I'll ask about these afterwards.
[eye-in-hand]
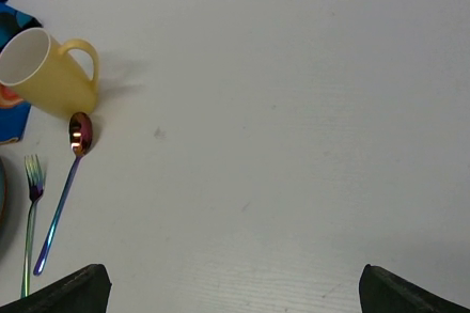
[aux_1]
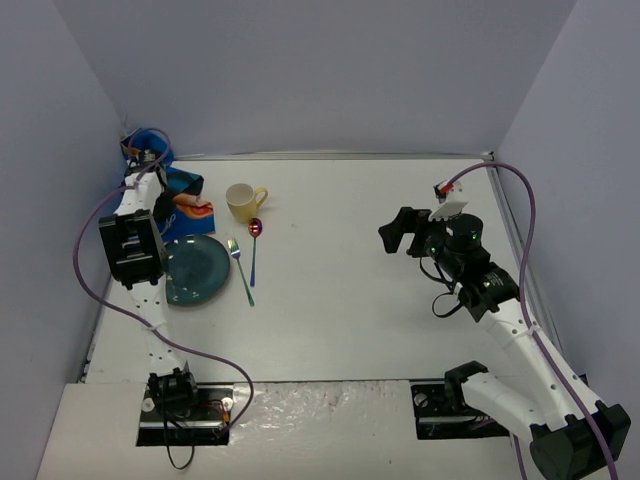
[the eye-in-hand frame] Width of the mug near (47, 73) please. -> 8.2 centimetres
